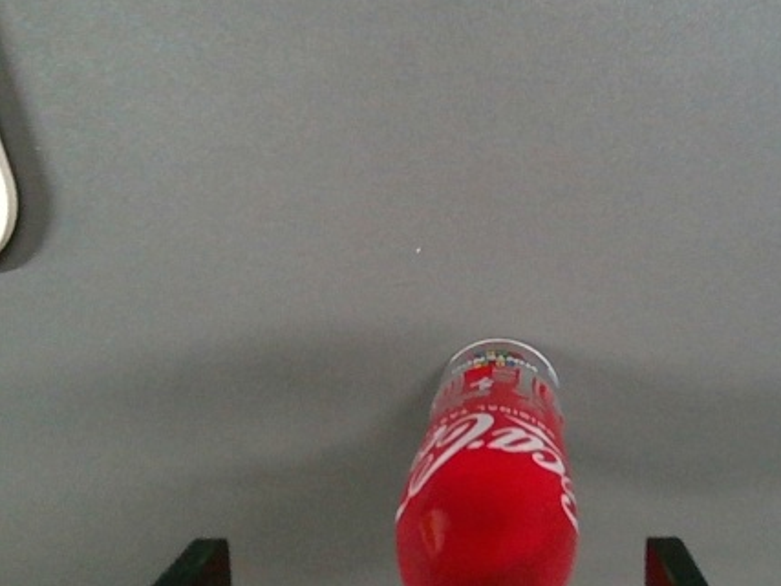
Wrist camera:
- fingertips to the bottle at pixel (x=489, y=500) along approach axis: 0.013 meters
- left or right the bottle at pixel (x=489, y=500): right
